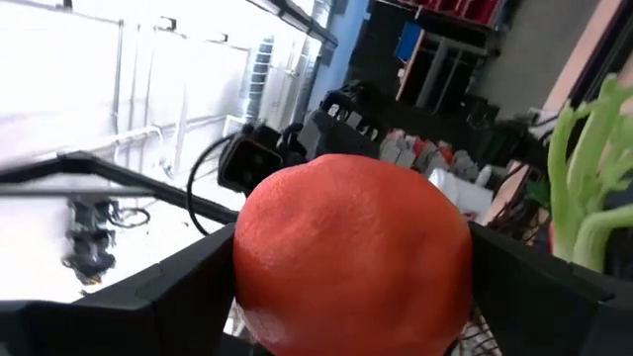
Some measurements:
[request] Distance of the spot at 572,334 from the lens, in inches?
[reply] Somewhere near 2.5 in.
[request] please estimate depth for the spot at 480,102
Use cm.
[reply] The depth is 359.2 cm.
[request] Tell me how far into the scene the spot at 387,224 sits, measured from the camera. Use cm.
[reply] Approximately 8.0 cm.
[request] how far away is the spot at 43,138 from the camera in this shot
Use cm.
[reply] Around 204.3 cm.
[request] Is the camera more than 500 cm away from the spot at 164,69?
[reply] no
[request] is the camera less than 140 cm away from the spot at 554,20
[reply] no
